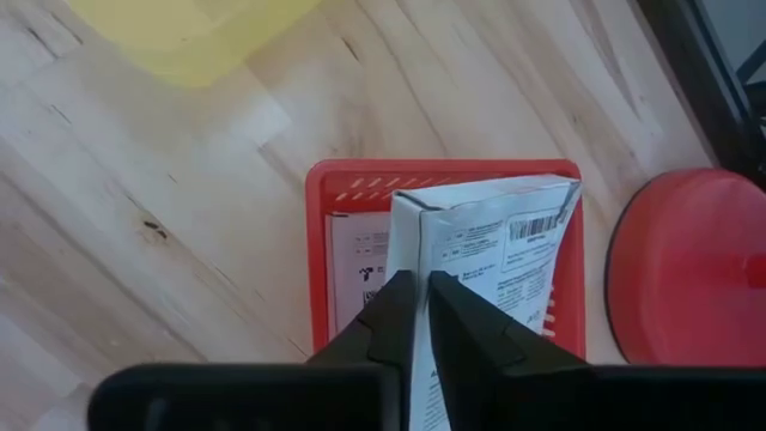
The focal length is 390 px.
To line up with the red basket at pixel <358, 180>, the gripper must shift left.
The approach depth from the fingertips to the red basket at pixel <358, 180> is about 3.6cm.
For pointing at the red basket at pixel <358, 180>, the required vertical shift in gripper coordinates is up.
